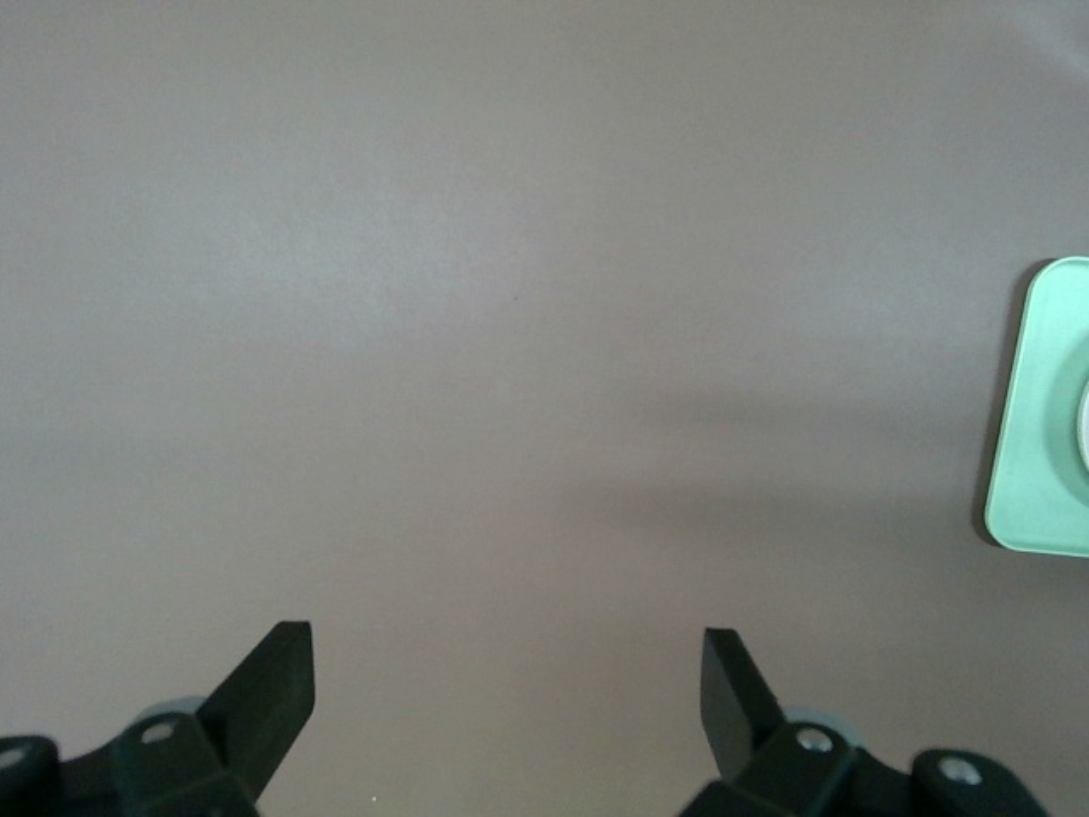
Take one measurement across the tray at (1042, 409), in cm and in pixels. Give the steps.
Real size ≈ 25.2 cm
Edges: (1036, 274), (1036, 552)
Size in the image = 552 - 274 = 278 px
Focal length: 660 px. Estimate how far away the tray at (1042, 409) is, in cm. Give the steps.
Distance = focal length · real size / size in the image = 660 · 25.2 / 278 = 59.8 cm
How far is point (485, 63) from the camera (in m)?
0.561
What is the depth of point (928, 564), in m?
0.612
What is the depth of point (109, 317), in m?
0.591
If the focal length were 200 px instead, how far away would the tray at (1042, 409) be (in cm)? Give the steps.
Distance = focal length · real size / size in the image = 200 · 25.2 / 278 = 18.1 cm
